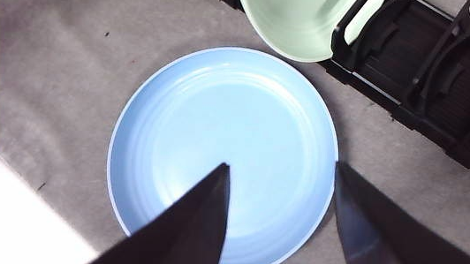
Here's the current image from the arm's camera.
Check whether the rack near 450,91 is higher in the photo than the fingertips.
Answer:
yes
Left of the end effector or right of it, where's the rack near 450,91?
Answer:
right
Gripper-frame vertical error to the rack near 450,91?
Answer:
down by 73mm
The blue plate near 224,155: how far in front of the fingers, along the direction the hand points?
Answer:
about 213mm
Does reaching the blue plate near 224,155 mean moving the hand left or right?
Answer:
left
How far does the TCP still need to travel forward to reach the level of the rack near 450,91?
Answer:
about 241mm
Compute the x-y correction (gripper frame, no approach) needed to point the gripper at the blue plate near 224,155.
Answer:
left by 51mm; down by 126mm
